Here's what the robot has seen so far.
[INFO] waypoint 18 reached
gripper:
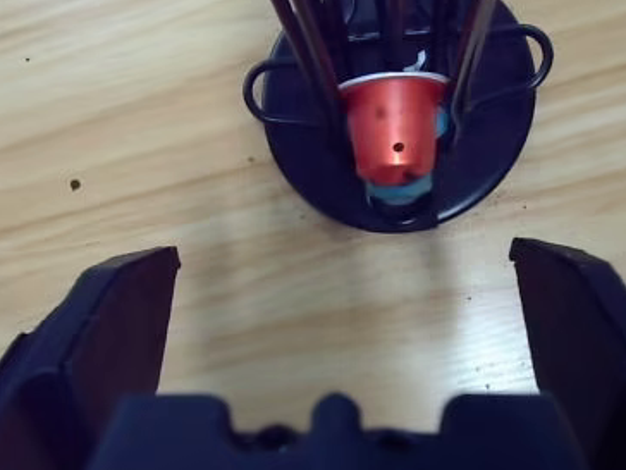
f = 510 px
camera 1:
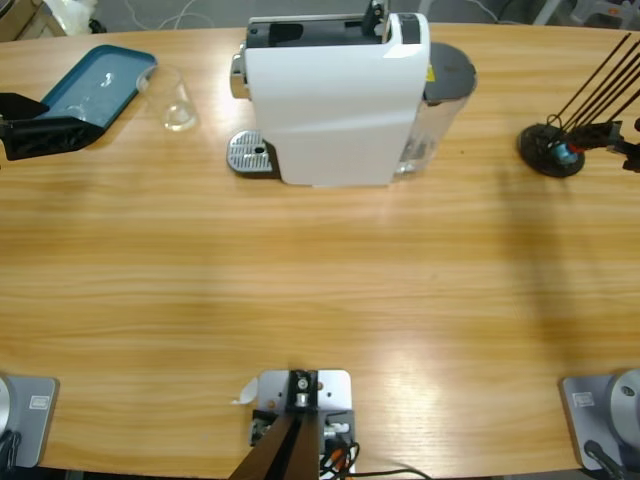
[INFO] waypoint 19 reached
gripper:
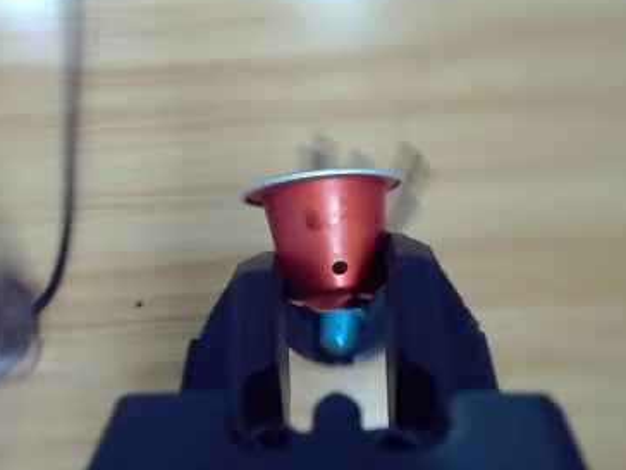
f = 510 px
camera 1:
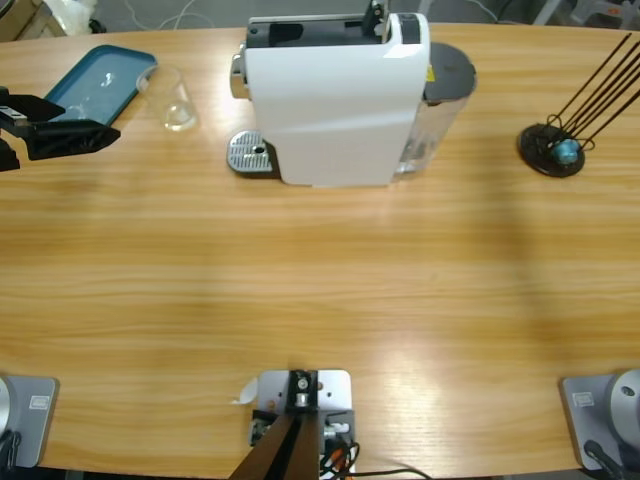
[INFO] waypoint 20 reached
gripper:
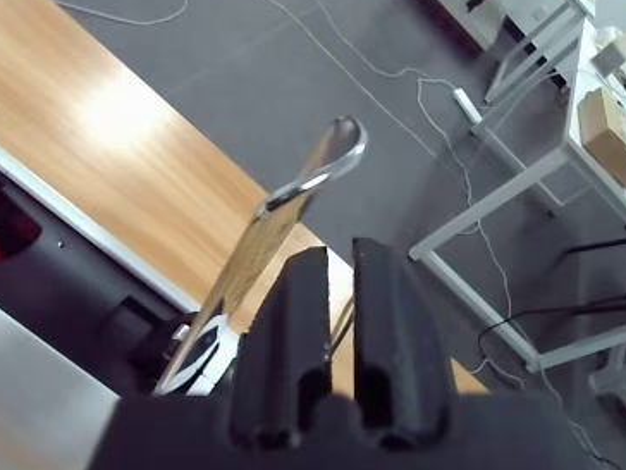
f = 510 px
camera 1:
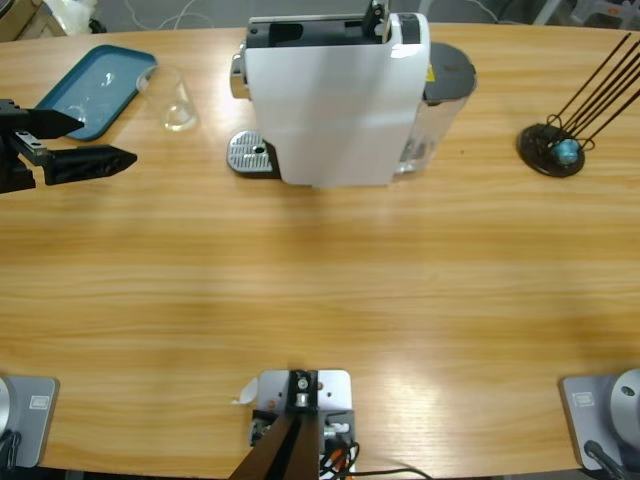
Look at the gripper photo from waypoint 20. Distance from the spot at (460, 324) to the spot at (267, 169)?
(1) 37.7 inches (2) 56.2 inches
1

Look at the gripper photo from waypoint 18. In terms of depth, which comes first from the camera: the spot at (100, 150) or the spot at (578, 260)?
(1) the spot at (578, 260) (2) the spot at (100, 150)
1

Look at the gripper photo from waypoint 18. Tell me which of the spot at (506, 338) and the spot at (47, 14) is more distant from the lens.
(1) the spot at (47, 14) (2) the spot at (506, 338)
1

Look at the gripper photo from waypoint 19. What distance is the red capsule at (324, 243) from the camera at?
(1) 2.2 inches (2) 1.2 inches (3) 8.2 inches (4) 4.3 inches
4

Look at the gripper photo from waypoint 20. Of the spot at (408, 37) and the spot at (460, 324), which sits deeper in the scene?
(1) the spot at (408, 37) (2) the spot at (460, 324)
1

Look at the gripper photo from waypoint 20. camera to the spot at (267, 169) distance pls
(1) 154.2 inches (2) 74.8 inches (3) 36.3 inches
2

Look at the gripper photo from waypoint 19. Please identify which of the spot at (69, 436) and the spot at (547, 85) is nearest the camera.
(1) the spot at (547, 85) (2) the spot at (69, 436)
2

